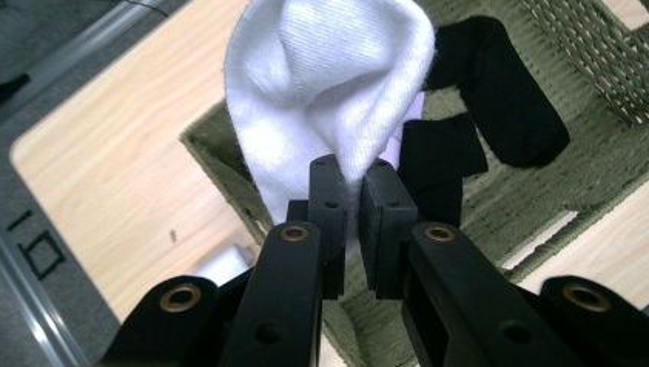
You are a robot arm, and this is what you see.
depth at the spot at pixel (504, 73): 37.0 cm
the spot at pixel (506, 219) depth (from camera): 36.6 cm
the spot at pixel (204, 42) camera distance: 41.2 cm
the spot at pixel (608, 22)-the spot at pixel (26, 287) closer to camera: the spot at pixel (608, 22)
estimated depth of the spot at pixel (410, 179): 35.3 cm
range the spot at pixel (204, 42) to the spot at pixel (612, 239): 52.5 cm
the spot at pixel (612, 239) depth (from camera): 36.5 cm
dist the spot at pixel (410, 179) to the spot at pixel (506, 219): 11.9 cm
